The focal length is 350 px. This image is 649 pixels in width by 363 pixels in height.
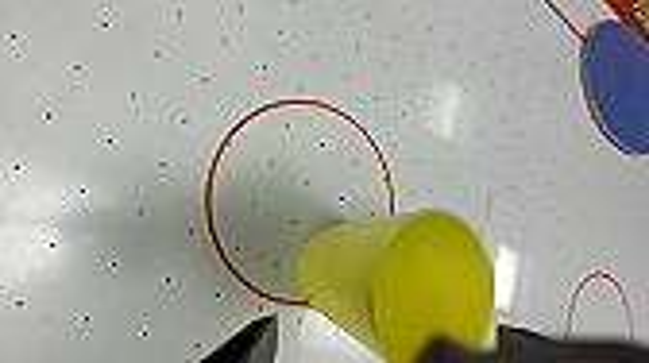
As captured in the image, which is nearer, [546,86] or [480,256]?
[480,256]

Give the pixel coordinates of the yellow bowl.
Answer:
(407, 283)

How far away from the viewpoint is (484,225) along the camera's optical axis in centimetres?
28.9

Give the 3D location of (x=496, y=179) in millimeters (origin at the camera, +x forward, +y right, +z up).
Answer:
(301, 147, 2)

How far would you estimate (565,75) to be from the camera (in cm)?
36.8

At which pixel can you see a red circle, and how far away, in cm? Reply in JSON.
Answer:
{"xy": [299, 195], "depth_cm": 21.3}

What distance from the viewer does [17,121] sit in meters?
0.15

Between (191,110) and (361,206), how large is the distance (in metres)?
0.12

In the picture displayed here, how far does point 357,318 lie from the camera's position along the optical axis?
146 millimetres

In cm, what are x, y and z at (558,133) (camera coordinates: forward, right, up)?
(35.2, 23.5, 4.9)

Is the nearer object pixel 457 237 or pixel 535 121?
pixel 457 237

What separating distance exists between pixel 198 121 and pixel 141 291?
9.0 cm

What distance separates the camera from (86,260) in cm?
16.1

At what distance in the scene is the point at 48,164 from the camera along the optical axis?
0.16 m

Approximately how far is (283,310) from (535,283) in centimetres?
23.8

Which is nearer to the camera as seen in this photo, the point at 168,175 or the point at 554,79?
the point at 168,175

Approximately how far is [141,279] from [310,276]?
0.08m

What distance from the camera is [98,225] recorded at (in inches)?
6.46

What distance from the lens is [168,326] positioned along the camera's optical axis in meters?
0.17
